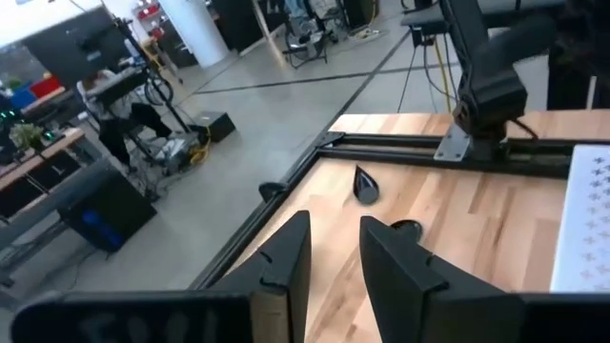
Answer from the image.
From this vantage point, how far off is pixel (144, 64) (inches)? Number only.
111.4

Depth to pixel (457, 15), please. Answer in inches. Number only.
17.5

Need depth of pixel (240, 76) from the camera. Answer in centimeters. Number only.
481.0

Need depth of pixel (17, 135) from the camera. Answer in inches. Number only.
89.9

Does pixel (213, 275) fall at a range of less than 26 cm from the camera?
Nope

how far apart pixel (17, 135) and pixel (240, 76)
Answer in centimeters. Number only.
302.8

